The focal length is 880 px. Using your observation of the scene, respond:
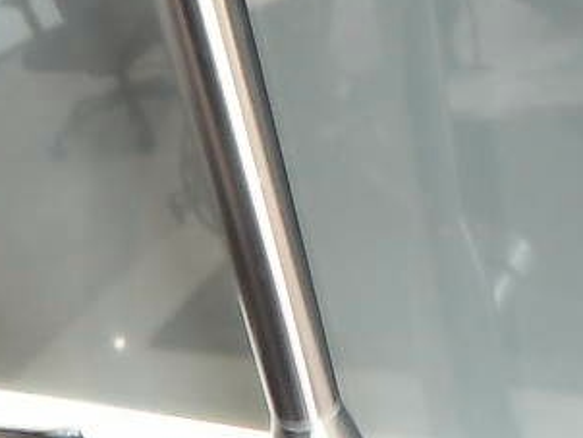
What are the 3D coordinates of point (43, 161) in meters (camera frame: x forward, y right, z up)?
(0.387, -0.109, 0.025)

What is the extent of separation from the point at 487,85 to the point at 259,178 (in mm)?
83

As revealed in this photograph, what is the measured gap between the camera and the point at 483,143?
29.2 centimetres

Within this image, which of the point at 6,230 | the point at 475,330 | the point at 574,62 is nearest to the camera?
the point at 574,62

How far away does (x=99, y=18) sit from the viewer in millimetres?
333

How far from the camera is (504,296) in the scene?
0.317 metres

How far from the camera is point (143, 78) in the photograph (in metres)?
0.337

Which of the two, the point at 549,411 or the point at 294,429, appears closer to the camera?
the point at 294,429

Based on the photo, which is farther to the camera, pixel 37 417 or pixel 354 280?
pixel 37 417

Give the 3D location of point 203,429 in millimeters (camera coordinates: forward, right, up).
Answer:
(425, -43, -103)

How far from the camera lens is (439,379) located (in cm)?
34.8

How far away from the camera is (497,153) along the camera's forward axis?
292mm

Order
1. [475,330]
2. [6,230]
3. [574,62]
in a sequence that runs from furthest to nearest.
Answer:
[6,230] → [475,330] → [574,62]

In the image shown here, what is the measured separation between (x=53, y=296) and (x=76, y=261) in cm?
3.3

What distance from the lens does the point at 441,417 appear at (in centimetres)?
35.9

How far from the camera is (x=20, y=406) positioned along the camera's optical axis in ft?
1.581

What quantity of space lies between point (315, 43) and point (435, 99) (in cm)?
4.5

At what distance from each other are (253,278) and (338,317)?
9.5 cm

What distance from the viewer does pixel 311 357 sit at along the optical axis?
0.284 metres

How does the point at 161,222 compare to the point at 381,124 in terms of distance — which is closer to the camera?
the point at 381,124

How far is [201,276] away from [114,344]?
79 mm

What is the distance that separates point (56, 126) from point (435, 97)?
167 mm

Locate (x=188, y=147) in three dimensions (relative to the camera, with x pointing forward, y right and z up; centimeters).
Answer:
(34.4, -4.0, 2.8)
